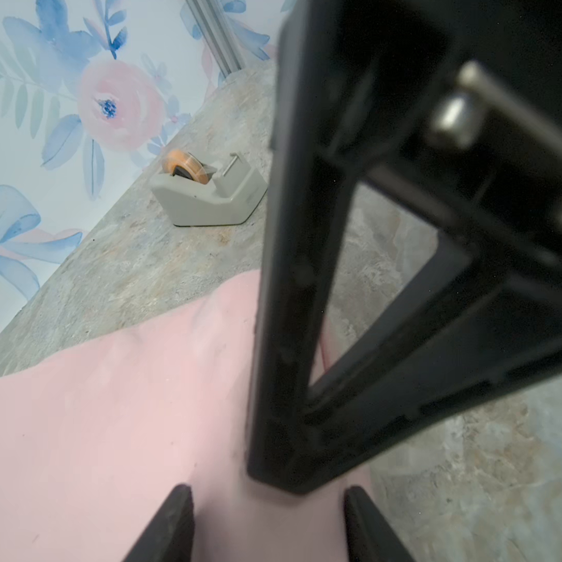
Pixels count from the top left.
(1) How much does the wrist need to advance for the fingertips to be even with the small beige tape dispenser? Answer in millimetres.
Solution: 278
(2) Determine the left-right offset of the small beige tape dispenser from the fingertips. Answer in millimetres. Count right as positive.
Solution: -59
(3) From the camera's perspective on the wrist, up or down to point at the small beige tape dispenser?
Solution: up
